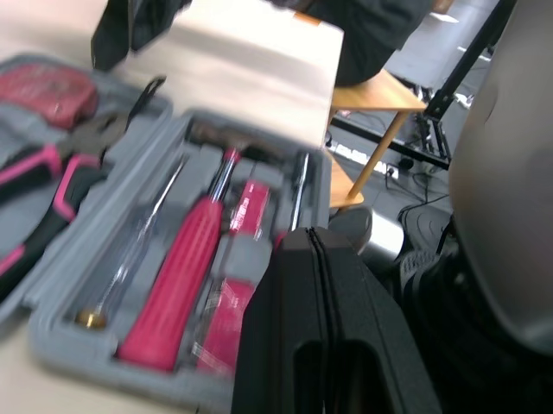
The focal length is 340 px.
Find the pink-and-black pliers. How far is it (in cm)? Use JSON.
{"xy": [75, 159], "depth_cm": 19.1}
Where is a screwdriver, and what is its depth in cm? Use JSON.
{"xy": [92, 316], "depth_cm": 14.3}
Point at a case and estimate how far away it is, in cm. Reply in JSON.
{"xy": [72, 275], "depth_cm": 14.9}
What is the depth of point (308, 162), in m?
0.263
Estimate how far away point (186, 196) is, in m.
0.208
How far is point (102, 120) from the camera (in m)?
0.226
